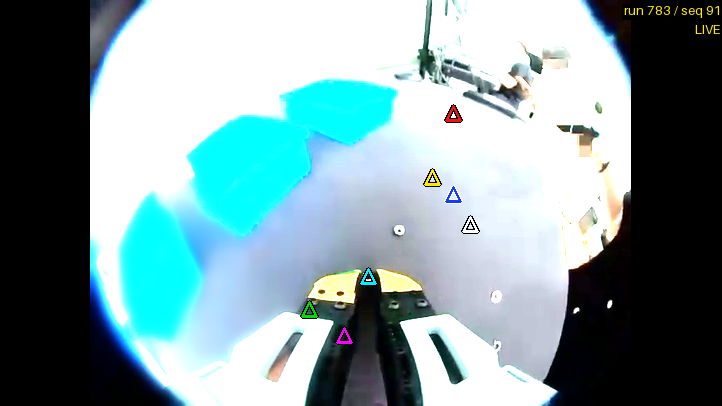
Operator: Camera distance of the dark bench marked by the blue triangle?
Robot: Approximately 17.7 centimeters
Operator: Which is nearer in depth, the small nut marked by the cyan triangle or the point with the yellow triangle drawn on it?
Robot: The small nut marked by the cyan triangle
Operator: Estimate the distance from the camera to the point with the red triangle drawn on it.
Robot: Approximately 33.3 centimeters
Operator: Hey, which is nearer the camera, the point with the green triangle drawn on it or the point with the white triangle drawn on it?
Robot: The point with the green triangle drawn on it
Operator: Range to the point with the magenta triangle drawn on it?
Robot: Approximately 5.5 centimeters
